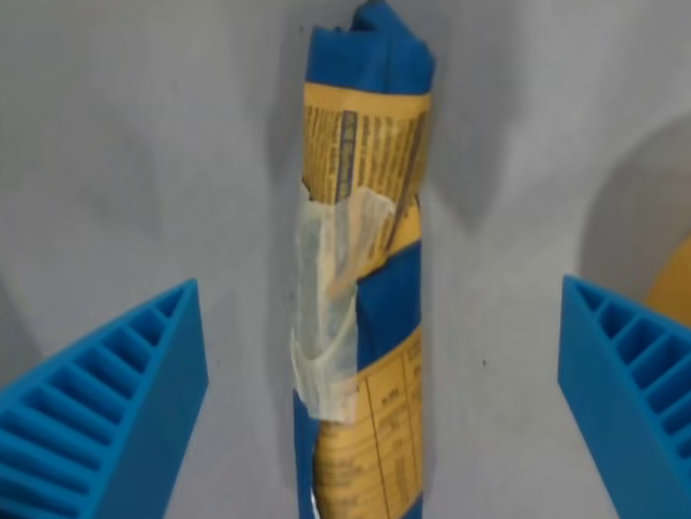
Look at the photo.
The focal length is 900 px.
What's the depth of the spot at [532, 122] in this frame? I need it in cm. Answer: 22.9
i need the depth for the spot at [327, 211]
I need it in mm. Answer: 202
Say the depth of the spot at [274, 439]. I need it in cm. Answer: 26.2
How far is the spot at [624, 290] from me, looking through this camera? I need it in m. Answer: 0.244
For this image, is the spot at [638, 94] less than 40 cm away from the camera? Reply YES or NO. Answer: YES
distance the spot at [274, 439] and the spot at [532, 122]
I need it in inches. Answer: 4.6
